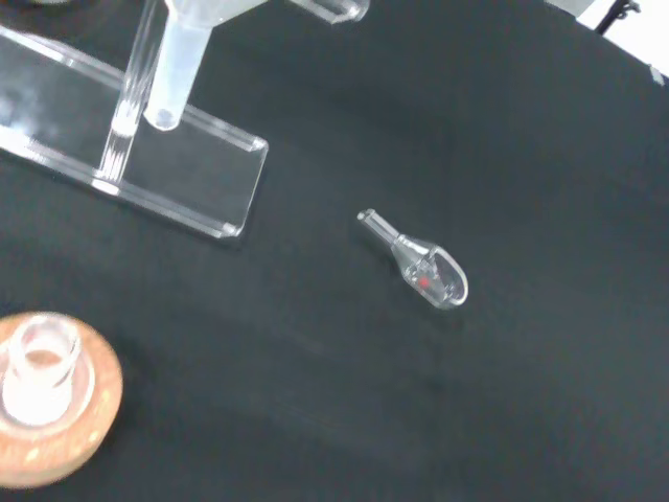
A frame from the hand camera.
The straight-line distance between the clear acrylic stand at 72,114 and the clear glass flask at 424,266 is 0.278 meters.
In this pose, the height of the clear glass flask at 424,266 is 0.024 meters.
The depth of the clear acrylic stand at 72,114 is 0.439 meters.
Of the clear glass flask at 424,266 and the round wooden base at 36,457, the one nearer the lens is the round wooden base.
